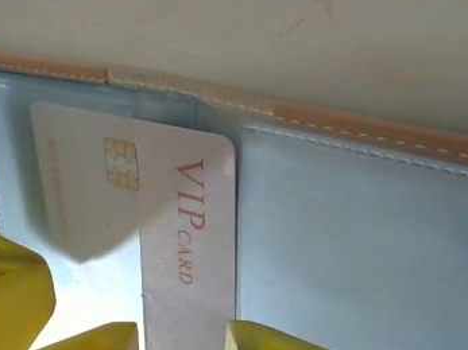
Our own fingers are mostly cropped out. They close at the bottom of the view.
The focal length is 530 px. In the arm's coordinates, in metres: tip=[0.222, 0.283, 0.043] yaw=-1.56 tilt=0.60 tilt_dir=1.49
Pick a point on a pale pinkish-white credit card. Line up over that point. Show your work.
Pale pinkish-white credit card: pixel (185, 240)
Where the gripper would land: (252, 275)
Offset right in the picture ≈ -0.017 m
Offset up in the picture ≈ 0.003 m
Picture right, in the arm's axes = (cos(yaw), sin(yaw)) = (cos(-1.56), sin(-1.56)) = (0.011, -1.000)
Picture up, in the arm's axes = (-sin(yaw), cos(yaw)) = (1.000, 0.011)
Move = offset right · picture right + offset up · picture up = -0.017 · (0.011, -1.000) + 0.003 · (1.000, 0.011) = (0.003, 0.017) m
New position = tip + move = (0.222, 0.283) + (0.003, 0.017) = (0.225, 0.300) m
Length of the move = √(0.003² + 0.017²) = 0.017 m
Lined up already (within 0.02 m)? 0.017 < 0.02, so yes
